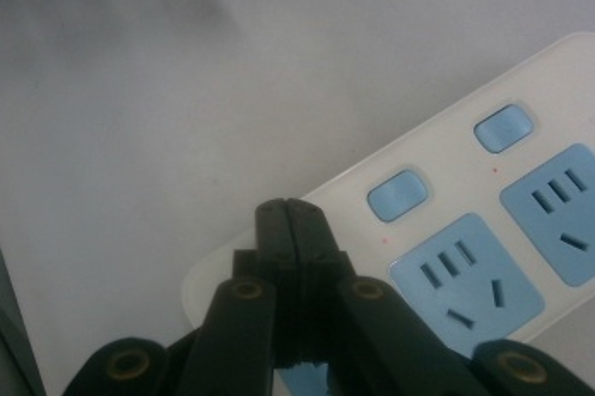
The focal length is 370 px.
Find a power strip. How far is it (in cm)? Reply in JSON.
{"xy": [471, 214], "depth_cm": 11.3}
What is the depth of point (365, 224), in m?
0.114
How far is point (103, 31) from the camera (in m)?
0.164
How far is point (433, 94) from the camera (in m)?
0.154
